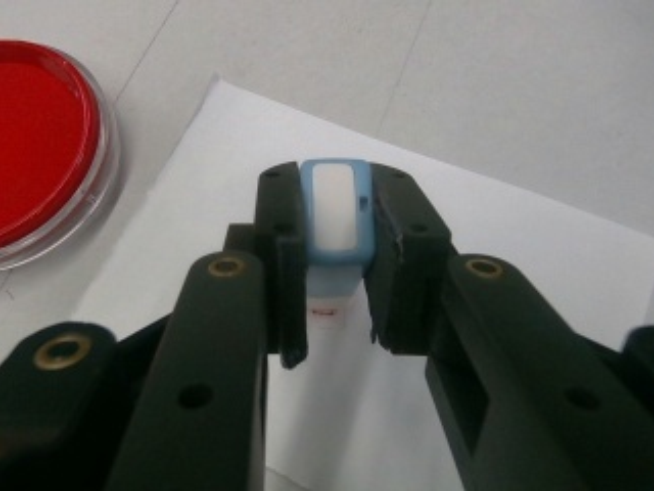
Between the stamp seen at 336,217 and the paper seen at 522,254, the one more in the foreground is the stamp.
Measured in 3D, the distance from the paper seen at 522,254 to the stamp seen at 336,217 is 6.7 centimetres.
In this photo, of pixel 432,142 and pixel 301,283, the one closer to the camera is pixel 301,283.
